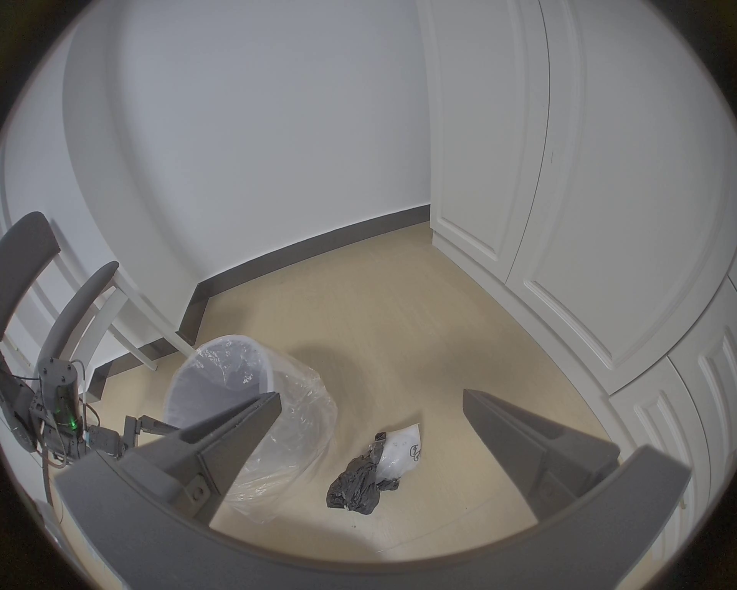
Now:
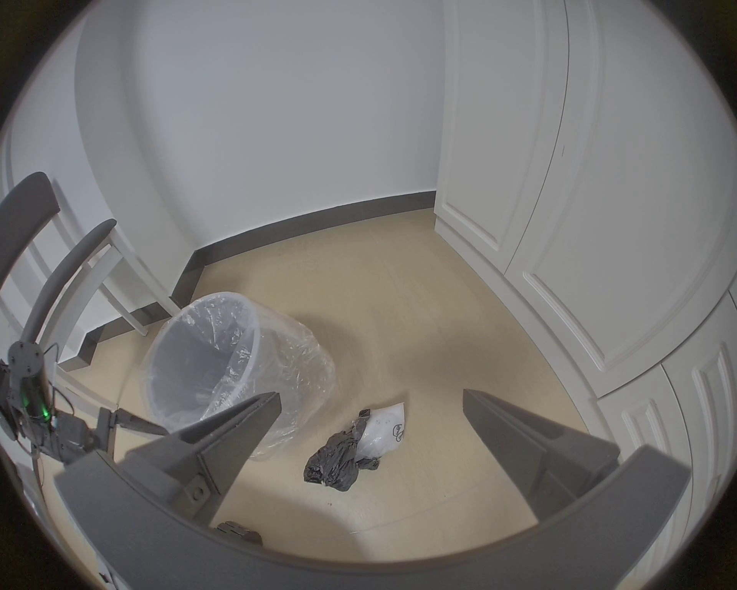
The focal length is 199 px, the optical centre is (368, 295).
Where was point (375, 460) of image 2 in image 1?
[395, 481]
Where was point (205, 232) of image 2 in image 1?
[207, 265]
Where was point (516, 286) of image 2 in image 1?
[519, 294]
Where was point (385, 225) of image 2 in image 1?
[383, 244]
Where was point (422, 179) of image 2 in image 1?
[415, 194]
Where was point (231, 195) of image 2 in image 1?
[230, 227]
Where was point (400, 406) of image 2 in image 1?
[415, 427]
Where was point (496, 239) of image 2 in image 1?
[494, 250]
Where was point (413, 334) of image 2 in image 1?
[422, 353]
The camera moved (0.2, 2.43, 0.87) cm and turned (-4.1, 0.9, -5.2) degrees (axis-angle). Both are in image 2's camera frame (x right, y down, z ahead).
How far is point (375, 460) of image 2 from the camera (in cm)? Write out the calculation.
Match in image 1: (395, 481)
Lens distortion: too large to triangulate
Estimated depth ≈ 29.3 cm
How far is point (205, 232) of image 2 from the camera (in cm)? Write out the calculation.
Match in image 1: (207, 265)
Lens distortion: too large to triangulate
Estimated depth ≈ 68.4 cm
